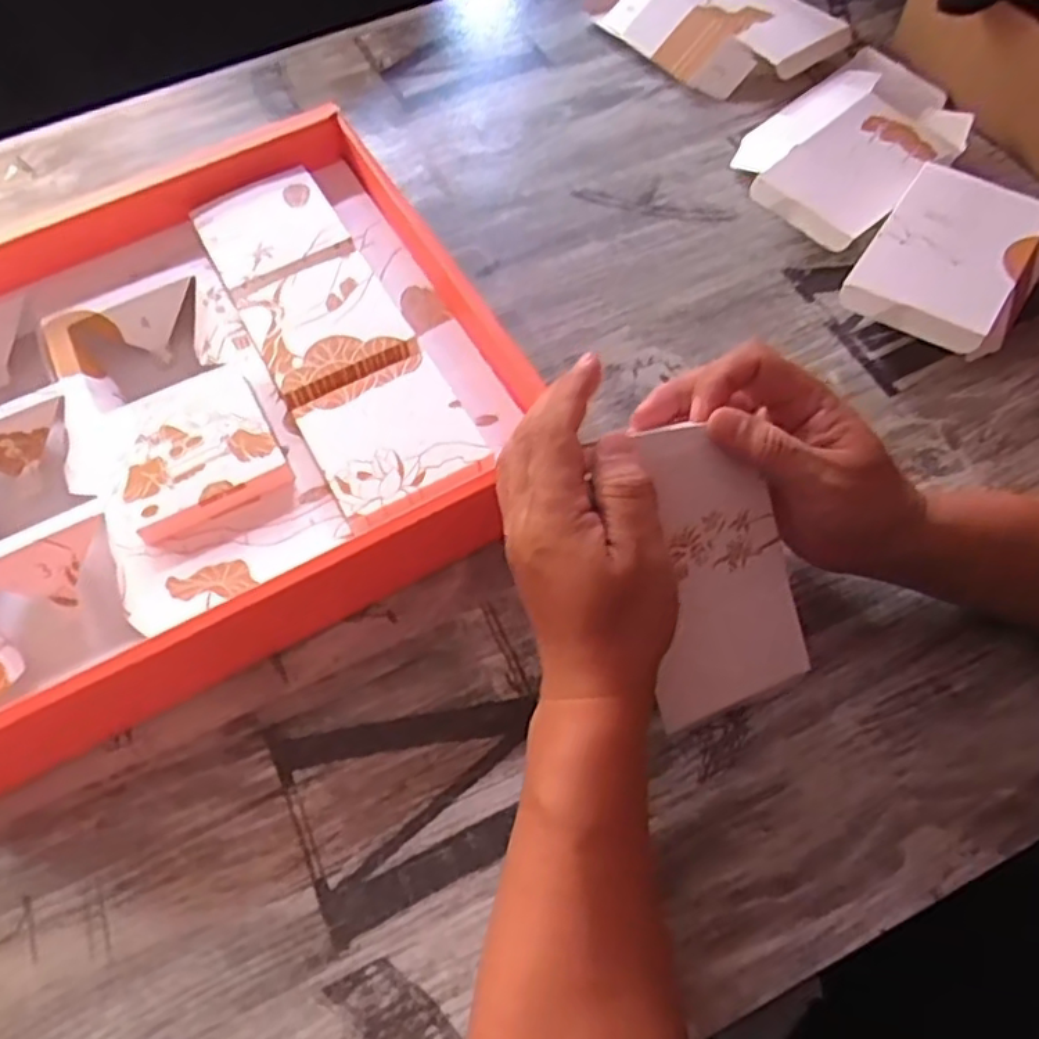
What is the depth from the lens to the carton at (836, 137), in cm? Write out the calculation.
Edges: (774, 214), (931, 83)
True size parallel to the image plane ≈ 15.3 cm
Size in pixels = √((931 − 774)² + (214 − 83)²) = 204 px
Focal length ≈ 820 px
Distance = focal length × true size ÷ size in pixels = 820 × 15.3 ÷ 204 = 61.5 cm
